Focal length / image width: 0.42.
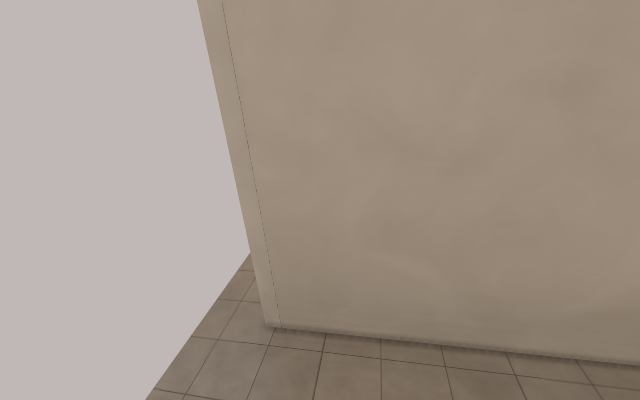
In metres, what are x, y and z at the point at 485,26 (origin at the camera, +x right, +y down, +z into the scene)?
(0.431, -0.451, 0.724)

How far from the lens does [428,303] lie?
1121mm

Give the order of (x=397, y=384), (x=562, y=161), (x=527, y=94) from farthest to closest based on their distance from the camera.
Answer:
(x=397, y=384)
(x=562, y=161)
(x=527, y=94)

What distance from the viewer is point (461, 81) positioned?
2.573ft

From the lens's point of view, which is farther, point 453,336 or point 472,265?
point 453,336

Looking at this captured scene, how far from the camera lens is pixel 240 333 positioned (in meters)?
1.336

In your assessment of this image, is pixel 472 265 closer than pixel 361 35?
No

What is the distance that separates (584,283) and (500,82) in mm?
766

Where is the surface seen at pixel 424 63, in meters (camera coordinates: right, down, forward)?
(0.294, -0.384, 0.783)

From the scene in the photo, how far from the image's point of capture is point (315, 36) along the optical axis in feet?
2.647

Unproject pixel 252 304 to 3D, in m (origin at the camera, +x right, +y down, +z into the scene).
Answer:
(-0.365, 0.565, 1.504)

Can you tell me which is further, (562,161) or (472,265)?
(472,265)

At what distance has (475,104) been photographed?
80.1cm

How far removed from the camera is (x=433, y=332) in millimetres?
1178

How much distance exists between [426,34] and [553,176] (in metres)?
0.569

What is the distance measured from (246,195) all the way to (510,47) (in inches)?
36.94

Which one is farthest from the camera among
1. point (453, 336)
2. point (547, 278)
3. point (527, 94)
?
point (453, 336)

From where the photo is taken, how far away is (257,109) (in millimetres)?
927

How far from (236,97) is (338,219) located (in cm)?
55.2

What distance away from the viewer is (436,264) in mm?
1041

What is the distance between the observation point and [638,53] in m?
0.689

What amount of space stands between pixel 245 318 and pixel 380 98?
1.217 meters

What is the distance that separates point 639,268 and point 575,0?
33.62 inches
